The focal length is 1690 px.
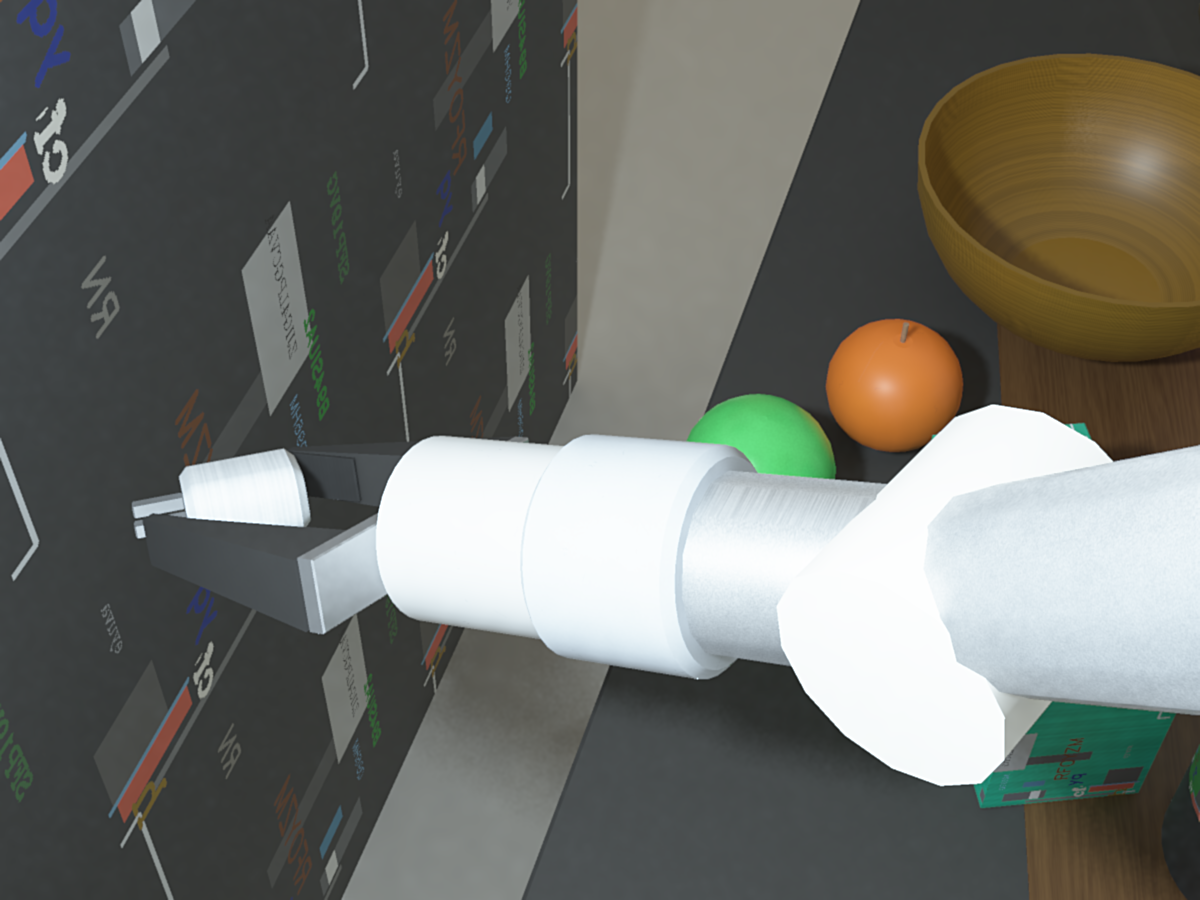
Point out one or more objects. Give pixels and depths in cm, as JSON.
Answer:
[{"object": "bowl", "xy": [1072, 202], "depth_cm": 87.9}]

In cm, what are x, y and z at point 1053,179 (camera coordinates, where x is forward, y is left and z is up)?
(87.9, -23.6, 14.1)

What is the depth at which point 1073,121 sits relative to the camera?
34.34 inches

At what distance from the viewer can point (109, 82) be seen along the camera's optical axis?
2.284 feet

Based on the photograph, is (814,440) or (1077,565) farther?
(814,440)

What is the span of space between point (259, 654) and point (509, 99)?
1.523ft

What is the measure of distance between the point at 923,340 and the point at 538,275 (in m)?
0.72

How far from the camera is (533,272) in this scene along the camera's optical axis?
142.0 cm

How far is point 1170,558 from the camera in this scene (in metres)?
0.29

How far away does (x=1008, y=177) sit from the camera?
873 millimetres

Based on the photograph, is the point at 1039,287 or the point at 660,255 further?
the point at 660,255

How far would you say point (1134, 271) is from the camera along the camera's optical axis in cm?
85.5

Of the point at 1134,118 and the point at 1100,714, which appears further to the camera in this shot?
the point at 1134,118

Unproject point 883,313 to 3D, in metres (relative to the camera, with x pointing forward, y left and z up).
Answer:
(0.839, -0.141, 0.068)

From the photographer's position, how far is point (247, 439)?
0.92 metres

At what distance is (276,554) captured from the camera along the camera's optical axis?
487mm

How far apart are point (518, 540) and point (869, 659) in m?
0.11

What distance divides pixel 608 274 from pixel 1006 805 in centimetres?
118.8
